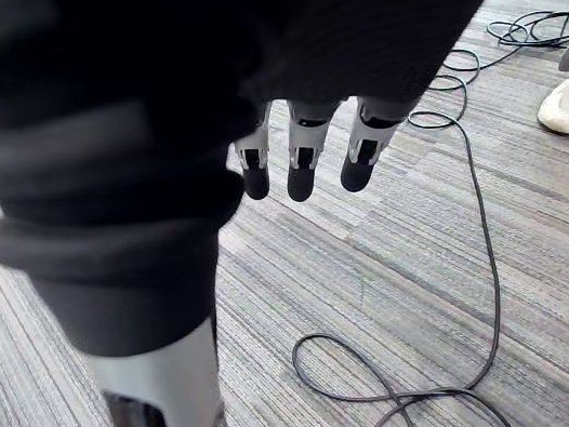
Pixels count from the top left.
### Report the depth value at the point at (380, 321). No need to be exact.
Approximately 51cm

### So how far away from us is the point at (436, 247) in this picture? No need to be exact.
Approximately 58cm

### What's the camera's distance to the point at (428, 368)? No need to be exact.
Approximately 45cm

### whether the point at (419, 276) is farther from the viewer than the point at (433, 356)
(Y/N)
Y

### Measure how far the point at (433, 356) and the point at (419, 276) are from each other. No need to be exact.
Approximately 13cm

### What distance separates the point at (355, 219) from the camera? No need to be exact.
Approximately 65cm

